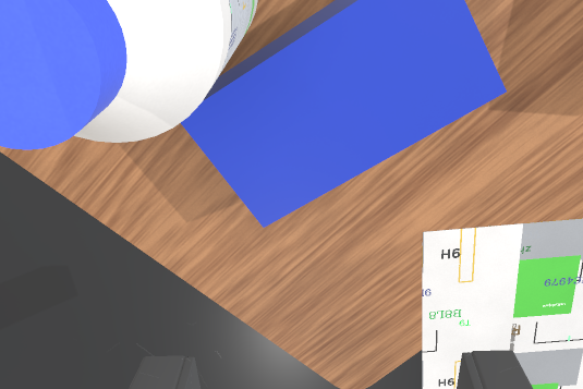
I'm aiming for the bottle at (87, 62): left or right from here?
left
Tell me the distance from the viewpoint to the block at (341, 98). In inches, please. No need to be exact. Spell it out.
seven inches
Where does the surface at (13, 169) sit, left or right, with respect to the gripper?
left
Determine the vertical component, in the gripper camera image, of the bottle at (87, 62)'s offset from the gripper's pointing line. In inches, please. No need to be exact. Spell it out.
up: three inches
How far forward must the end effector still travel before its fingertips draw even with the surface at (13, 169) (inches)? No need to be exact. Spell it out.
five inches
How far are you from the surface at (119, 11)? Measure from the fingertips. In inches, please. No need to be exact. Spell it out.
three inches
